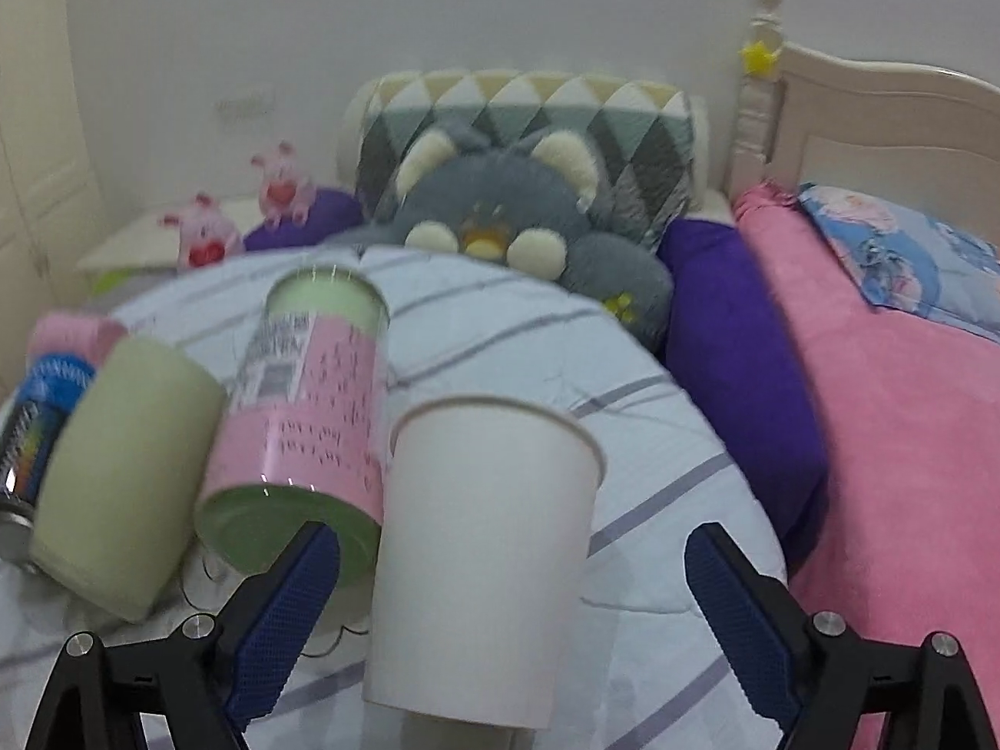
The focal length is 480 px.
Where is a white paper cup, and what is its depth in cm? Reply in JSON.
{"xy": [495, 482], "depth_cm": 12.1}
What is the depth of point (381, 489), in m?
0.148
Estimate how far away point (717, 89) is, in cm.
76.6
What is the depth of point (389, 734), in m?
0.121
